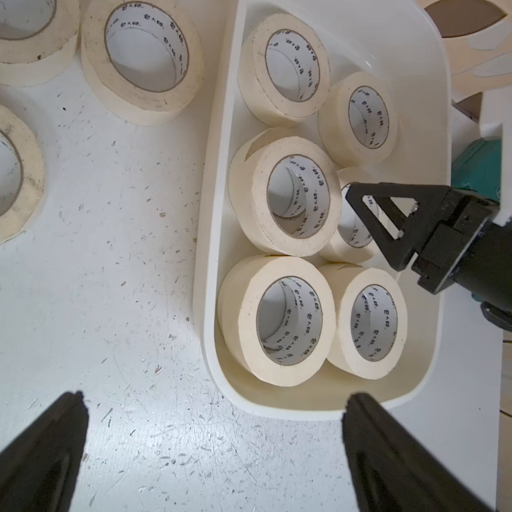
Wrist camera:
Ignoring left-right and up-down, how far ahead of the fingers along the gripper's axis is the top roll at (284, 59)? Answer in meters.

0.391 meters.

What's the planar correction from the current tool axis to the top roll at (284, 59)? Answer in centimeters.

Right: 8.8 centimeters and up: 9.5 centimeters.

